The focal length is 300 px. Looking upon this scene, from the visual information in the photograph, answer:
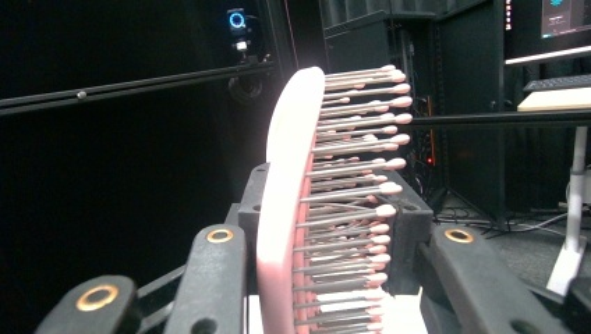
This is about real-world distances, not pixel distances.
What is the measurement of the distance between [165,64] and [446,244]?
1.174m

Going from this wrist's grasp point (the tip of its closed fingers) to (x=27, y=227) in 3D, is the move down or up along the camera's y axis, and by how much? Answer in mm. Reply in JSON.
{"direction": "down", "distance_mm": 162}

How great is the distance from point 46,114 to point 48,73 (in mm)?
118

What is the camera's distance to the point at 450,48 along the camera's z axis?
1.513m

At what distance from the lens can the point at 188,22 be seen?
110.5cm

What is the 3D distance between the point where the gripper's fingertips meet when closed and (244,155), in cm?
125.5

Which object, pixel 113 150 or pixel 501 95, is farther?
pixel 501 95

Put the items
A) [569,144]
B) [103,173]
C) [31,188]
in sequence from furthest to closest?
[569,144] → [103,173] → [31,188]

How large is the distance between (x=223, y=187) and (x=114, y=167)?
0.425 metres

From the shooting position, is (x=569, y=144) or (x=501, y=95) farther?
(x=569, y=144)

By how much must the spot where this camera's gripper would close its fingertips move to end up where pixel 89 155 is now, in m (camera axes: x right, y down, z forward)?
(-0.647, -0.049, 0.827)

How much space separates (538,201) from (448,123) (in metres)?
1.096

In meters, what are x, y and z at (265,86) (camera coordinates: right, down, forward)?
(-0.128, -0.366, 1.363)

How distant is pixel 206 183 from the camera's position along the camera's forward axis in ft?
4.066

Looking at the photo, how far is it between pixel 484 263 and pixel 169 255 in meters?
1.252

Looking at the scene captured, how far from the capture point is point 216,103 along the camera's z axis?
4.035ft

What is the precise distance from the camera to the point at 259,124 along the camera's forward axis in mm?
1379

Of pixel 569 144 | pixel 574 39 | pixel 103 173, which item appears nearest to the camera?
pixel 103 173

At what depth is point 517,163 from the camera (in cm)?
152.3

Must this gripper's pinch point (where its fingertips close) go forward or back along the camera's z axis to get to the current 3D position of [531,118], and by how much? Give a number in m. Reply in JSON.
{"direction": "forward", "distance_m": 0.674}

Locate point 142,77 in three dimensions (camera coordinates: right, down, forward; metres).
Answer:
(-0.512, -0.308, 1.019)

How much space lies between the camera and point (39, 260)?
0.881 m

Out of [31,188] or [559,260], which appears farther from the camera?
[559,260]

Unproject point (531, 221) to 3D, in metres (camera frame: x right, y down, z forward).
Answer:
(1.250, 0.284, 1.577)

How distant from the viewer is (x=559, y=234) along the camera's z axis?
1450 millimetres

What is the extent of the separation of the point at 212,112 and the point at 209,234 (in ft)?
3.978

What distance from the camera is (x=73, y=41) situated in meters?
0.883
